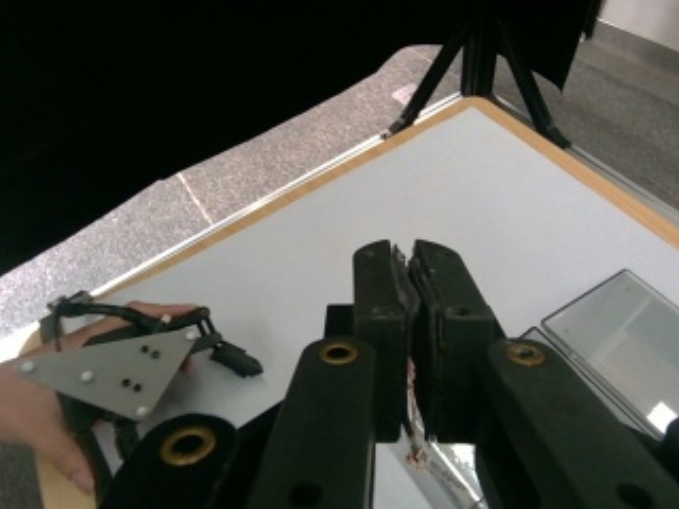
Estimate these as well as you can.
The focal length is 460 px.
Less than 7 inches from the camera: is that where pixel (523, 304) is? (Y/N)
N

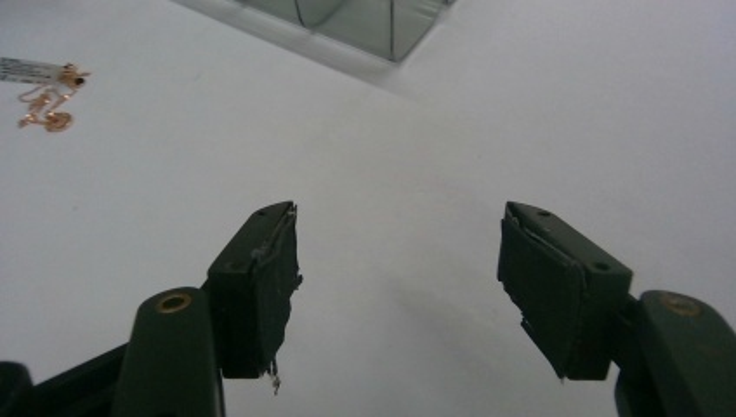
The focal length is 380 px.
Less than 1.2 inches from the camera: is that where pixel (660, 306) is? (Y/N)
N

